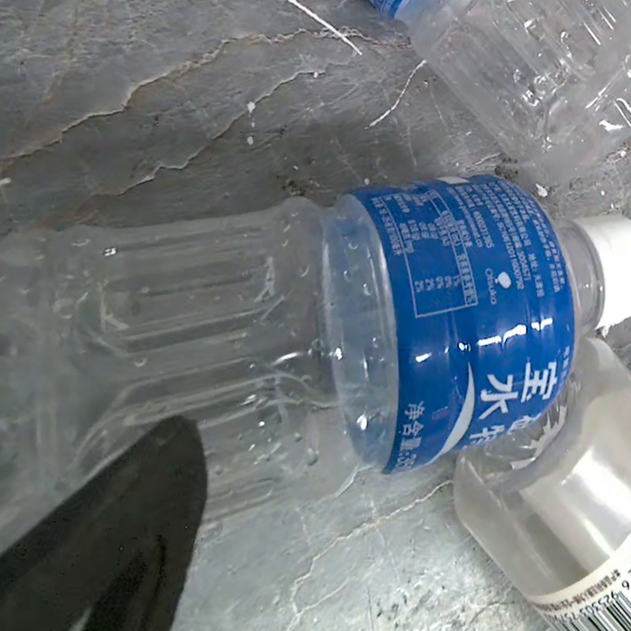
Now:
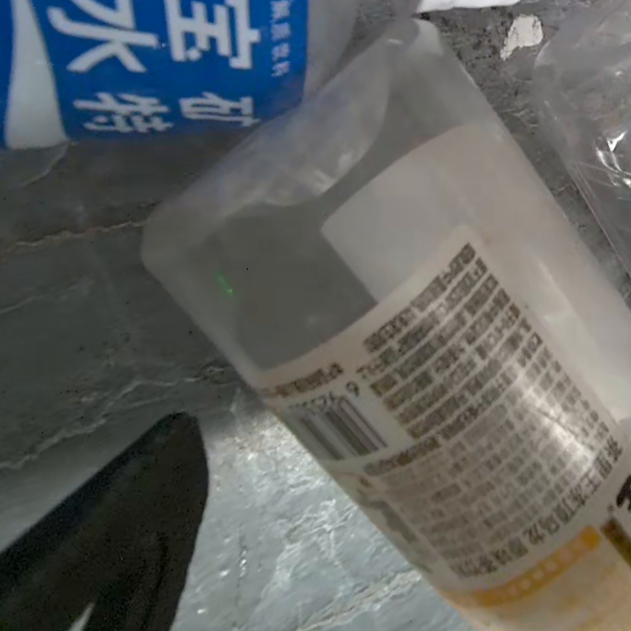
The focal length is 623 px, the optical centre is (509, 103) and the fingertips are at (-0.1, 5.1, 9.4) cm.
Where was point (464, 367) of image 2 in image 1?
out of view
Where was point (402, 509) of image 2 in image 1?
out of view
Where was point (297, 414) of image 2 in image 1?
[585, 613]
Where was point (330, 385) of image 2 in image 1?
[612, 585]
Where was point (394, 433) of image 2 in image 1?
out of view
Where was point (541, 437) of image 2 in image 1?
out of view
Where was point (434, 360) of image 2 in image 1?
out of view
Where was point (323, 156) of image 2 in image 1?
[574, 437]
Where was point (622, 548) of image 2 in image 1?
out of view
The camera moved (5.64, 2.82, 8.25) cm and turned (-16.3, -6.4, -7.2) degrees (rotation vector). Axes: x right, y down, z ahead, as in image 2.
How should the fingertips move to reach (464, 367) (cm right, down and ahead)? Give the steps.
Match in image 1: out of view, so can't triangulate
Depth ≈ 8.9 cm
Right of the camera ≈ -0.6 cm
Down from the camera ≈ 3.5 cm
From the fingertips = (right, down, depth) - fingertips = (-0.6, 3.5, 8.9) - (-0.1, 5.1, 9.4) = (-0.5, -1.6, -0.5) cm
Would the fingertips close on that exact spot? maybe
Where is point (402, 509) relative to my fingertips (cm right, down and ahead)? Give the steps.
Match in image 1: out of view, so can't triangulate
Depth ≈ 9.6 cm
Right of the camera ≈ -1.6 cm
Down from the camera ≈ 5.9 cm
From the fingertips = (right, down, depth) - fingertips = (-1.6, 5.9, 9.6) - (-0.1, 5.1, 9.4) = (-1.5, 0.8, 0.2) cm
Would the fingertips close on that exact spot? yes
